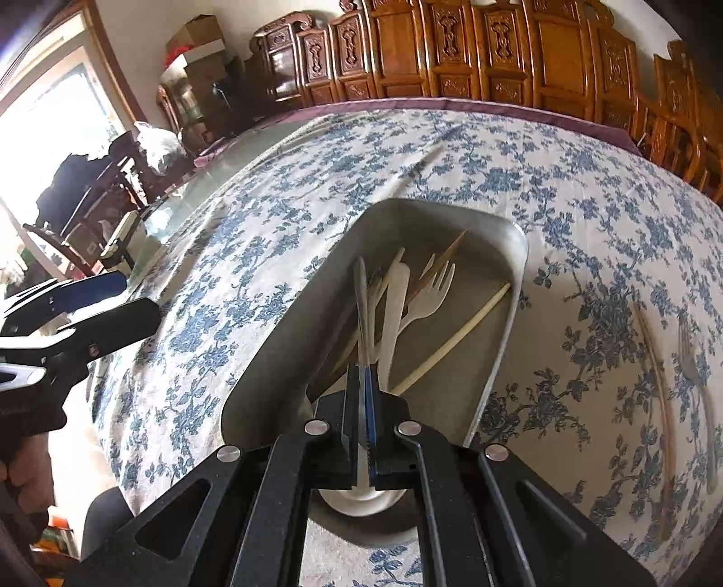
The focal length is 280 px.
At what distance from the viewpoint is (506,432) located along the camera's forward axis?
5.51 inches

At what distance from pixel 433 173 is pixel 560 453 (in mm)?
323

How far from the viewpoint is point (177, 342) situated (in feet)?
0.822

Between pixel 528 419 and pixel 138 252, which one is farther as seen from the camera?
pixel 138 252

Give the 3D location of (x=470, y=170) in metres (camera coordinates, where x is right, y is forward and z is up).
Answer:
(0.140, 0.305, 0.172)

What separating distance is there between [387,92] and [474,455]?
1.389 m

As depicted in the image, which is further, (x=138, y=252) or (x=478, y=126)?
(x=138, y=252)

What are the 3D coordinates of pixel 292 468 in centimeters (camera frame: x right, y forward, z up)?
(-1.7, 6.1, -4.1)

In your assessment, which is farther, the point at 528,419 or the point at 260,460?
the point at 528,419

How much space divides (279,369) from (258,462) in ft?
0.319

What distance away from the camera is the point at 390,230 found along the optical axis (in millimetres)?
220

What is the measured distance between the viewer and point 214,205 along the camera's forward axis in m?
0.423

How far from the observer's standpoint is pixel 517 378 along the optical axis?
157 millimetres

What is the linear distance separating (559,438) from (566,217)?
0.223 meters

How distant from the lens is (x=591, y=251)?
0.194 metres

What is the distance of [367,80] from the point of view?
39.36 inches

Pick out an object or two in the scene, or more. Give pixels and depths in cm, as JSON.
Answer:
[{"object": "metal tray", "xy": [515, 252], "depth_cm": 16.8}, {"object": "metal spoon", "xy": [360, 289], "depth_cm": 19.9}]

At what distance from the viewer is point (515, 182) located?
0.272 meters
